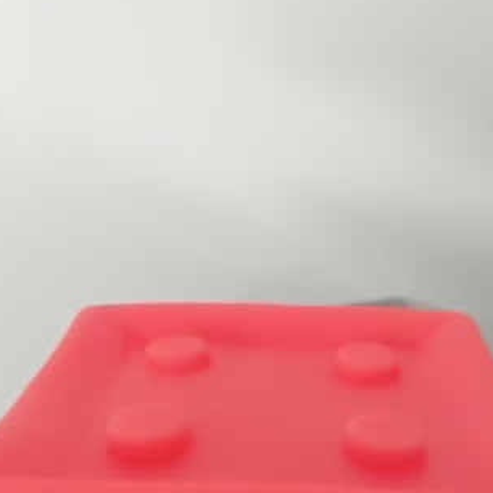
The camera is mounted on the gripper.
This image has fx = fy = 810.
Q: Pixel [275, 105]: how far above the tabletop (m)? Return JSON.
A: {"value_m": 0.000}
